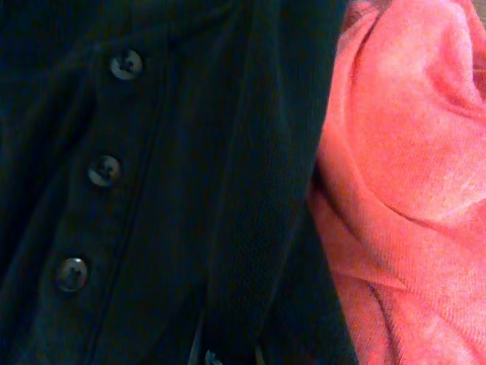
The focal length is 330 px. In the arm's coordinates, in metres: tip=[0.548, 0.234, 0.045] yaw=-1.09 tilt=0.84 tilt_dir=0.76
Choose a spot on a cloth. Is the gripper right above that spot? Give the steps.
Cloth: pixel (430, 196)
Where the gripper would land: (227, 299)
Offset right in the image ≈ 0.059 m
Offset up in the image ≈ 0.028 m
Image right, in the arm's axes = (cos(yaw), sin(yaw)) = (cos(-1.09), sin(-1.09)) = (0.462, -0.887)
Image up, in the arm's axes = (-sin(yaw), cos(yaw)) = (0.887, 0.462)
Move = offset right × image right + offset up × image up = 0.059 × (0.462, -0.887) + 0.028 × (0.887, 0.462) = (0.052, -0.039) m
New position = tip + move = (0.548, 0.234) + (0.052, -0.039) = (0.600, 0.195) m
Length of the move = √(0.052² + (-0.039)²) = 0.065 m
Lined up (within 0.02 m)? 0.065 ≥ 0.02, so no
